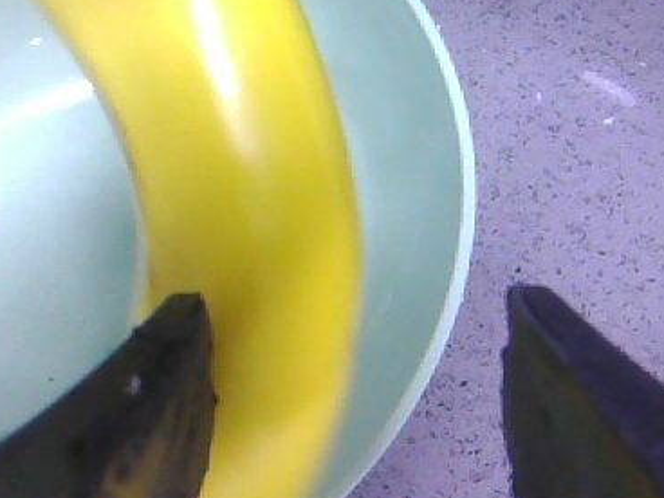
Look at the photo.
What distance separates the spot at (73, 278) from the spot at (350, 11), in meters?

0.117m

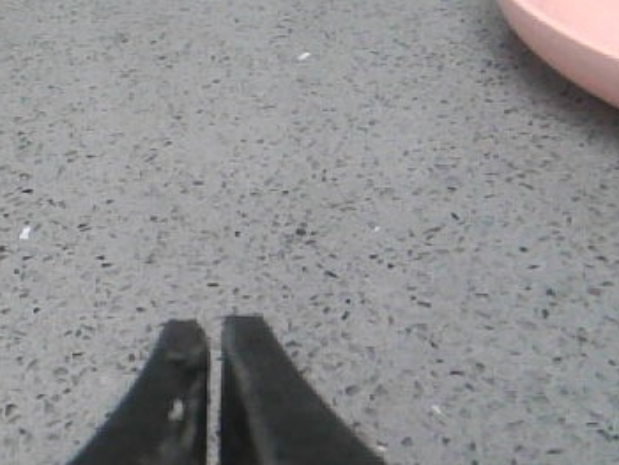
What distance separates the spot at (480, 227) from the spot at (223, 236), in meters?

0.063m

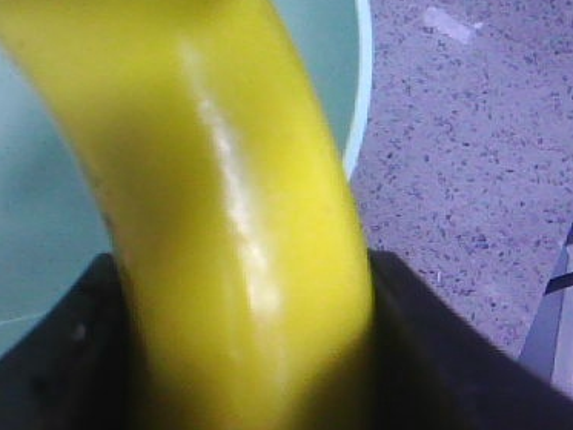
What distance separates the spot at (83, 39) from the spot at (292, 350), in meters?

0.042m

